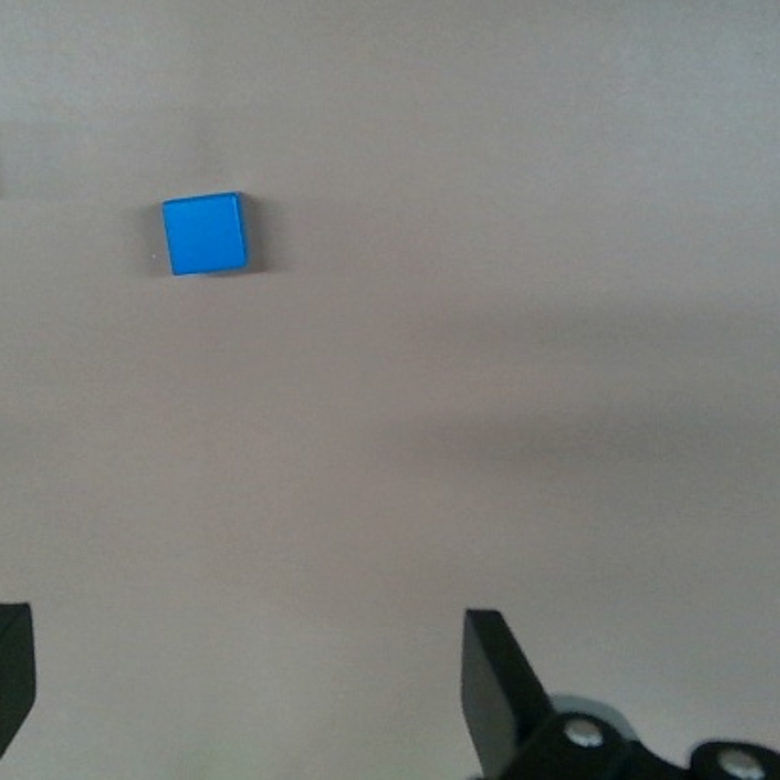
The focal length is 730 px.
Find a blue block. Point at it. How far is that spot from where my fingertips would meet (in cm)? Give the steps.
Where the fingertips would meet: at (256, 626), depth ≈ 16.4 cm
Blue block: at (206, 233), depth ≈ 48.6 cm
Forward = object depth - fingertip depth = 48.6 - 16.4 = 32.2 cm
Right of the fingertips ≈ -5.4 cm
Down from the fingertips ≈ -14.4 cm
Total distance = √(forward² + right² + down²) = √(32.2² + (-5.4)² + (-14.4)²) = 35.7 cm
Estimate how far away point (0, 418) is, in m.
0.568
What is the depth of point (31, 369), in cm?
55.8
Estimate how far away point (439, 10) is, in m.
0.494
